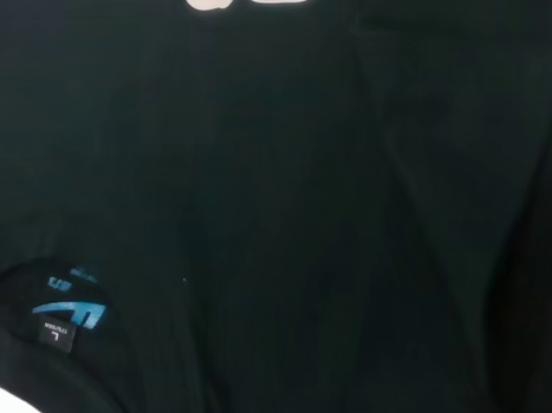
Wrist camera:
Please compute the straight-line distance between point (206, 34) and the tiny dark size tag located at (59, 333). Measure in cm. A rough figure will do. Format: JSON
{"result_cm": 14}

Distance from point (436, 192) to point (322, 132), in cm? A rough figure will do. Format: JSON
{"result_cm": 5}

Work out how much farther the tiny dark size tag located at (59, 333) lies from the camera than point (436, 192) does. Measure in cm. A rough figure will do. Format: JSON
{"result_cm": 8}

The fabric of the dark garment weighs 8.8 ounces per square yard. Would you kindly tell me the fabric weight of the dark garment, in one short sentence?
The fabric weighs 8.8 ounces per square yard.

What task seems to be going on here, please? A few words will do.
Handling clothing, perhaps folding it

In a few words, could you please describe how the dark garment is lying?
Spread out, slightly wrinkled

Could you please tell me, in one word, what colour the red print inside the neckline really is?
Blue

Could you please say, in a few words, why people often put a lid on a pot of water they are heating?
So it boils faster

